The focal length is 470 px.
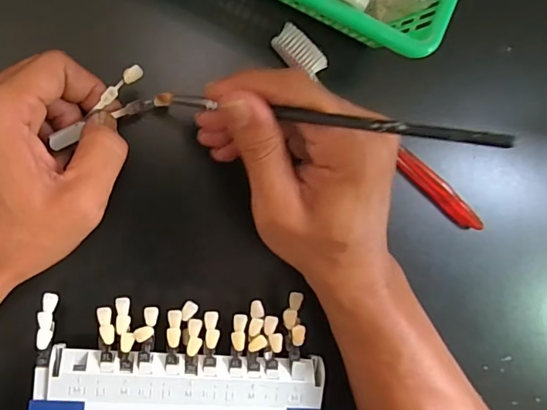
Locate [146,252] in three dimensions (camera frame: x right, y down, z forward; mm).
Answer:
(-89, 32, 322)

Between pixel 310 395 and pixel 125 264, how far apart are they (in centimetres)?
14.6

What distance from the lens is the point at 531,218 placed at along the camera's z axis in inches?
23.04

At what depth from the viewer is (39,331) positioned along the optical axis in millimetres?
260

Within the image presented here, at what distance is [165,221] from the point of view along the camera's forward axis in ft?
1.069

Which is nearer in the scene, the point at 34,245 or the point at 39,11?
the point at 34,245

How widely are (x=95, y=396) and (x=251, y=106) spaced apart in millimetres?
193

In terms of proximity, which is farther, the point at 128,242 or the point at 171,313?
the point at 128,242

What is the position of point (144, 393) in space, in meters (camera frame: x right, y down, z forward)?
(-0.078, 0.112, 0.281)

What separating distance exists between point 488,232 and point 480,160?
94mm

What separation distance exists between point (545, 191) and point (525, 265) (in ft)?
0.326

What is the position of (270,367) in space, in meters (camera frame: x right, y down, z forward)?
(-0.004, 0.100, 0.303)

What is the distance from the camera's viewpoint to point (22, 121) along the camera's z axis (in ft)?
0.683

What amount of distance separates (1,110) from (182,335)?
165 mm

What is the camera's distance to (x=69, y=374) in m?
0.270

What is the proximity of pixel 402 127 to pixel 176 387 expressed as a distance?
0.655 ft

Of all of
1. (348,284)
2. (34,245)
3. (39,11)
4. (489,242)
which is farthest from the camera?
(489,242)

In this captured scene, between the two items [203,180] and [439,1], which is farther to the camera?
[203,180]

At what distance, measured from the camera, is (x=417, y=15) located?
0.296m

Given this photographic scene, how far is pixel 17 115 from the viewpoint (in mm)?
206

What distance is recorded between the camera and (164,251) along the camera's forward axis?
32.4cm

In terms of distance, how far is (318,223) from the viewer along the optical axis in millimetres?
241

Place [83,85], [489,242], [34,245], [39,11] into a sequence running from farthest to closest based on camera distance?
[489,242] > [39,11] > [83,85] > [34,245]
